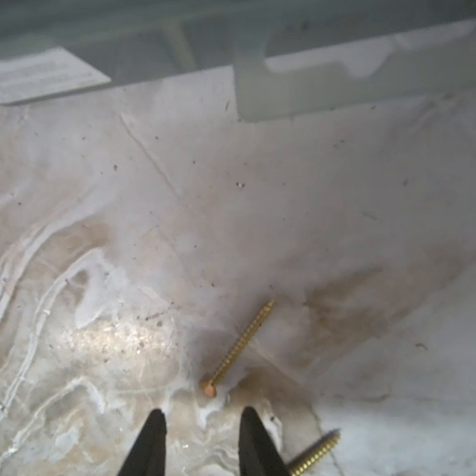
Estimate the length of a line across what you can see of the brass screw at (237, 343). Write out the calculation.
Physical size ≈ 3.6 cm
Opposite edges: (205, 393), (259, 311)
Apparent size = √((259 − 205)² + (393 − 311)²) = 98 px
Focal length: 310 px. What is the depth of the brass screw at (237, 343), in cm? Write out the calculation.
Depth = focal length × physical size ÷ apparent size = 310 × 3.6 ÷ 98 = 11.4 cm
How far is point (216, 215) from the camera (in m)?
0.099
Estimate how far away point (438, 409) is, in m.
0.102
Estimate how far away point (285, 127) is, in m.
0.091
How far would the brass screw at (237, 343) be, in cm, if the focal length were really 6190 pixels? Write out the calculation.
Depth = focal length × physical size ÷ apparent size = 6190 × 3.6 ÷ 98 = 227.4 cm
